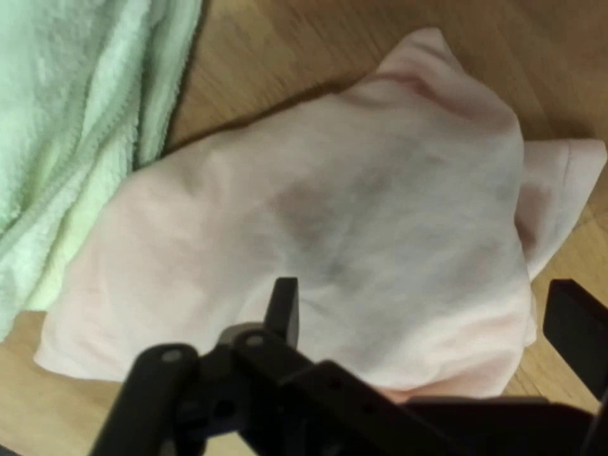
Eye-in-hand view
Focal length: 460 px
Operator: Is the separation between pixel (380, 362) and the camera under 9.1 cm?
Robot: No.
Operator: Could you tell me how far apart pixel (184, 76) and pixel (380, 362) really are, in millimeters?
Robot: Around 154 mm.
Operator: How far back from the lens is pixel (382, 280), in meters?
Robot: Around 0.186 m.
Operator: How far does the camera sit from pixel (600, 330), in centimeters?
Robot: 12.2 cm, roughly.
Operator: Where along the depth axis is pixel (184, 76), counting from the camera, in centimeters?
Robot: Roughly 19.9 cm from the viewpoint.
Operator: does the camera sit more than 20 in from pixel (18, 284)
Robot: No.
